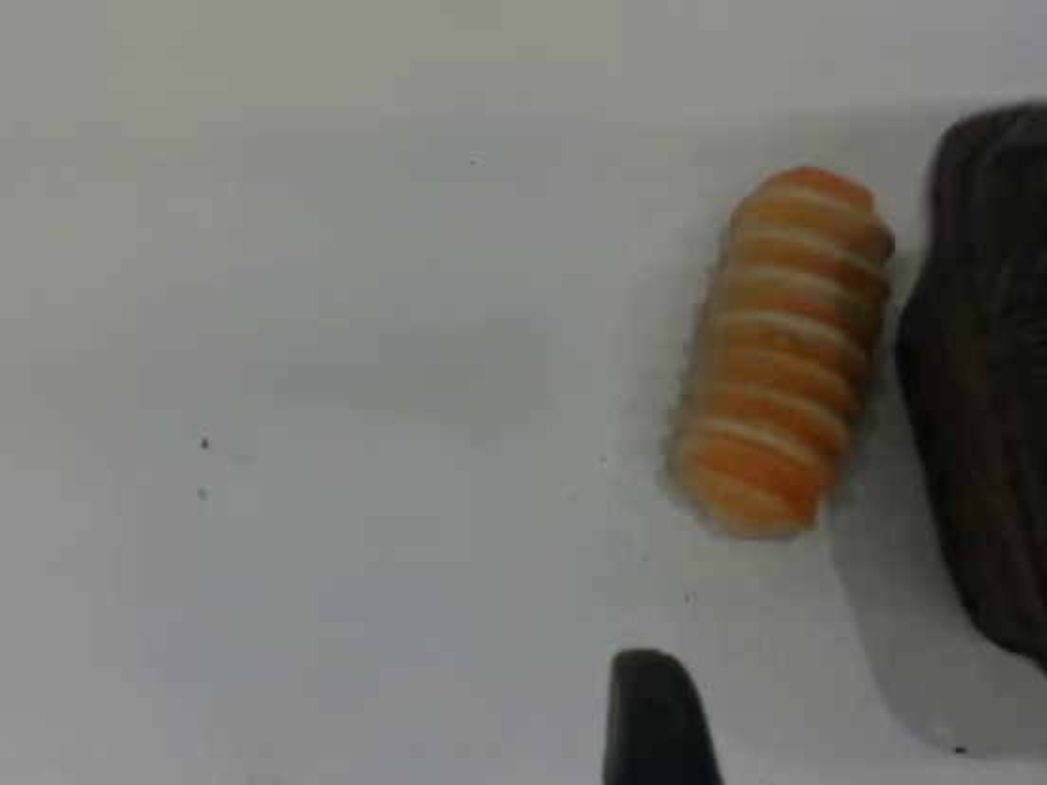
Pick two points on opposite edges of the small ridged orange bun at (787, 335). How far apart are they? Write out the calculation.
True size ≈ 14.7 cm
Opposite edges: (742, 533), (825, 171)
Apparent size = √((825 - 742)² + (533 - 171)²) = 371 px
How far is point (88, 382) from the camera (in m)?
0.456
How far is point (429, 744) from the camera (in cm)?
41.1
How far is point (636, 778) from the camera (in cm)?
10.0
